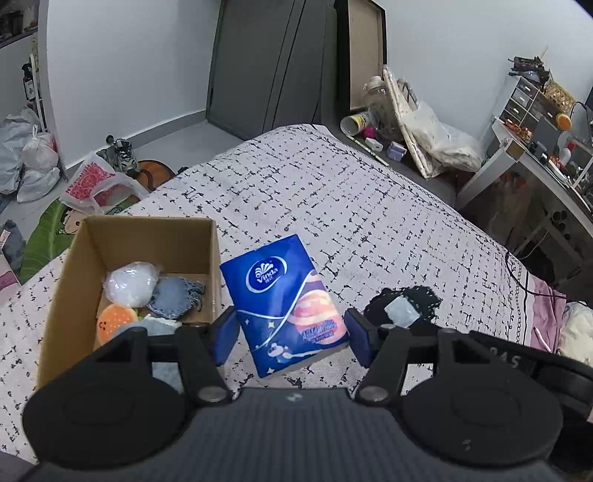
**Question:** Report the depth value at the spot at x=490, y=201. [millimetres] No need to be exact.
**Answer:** 764

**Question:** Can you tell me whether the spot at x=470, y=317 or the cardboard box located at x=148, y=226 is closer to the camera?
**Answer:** cardboard box located at x=148, y=226

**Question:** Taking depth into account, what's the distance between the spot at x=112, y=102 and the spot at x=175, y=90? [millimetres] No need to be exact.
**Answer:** 376

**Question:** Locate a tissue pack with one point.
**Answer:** x=284, y=304

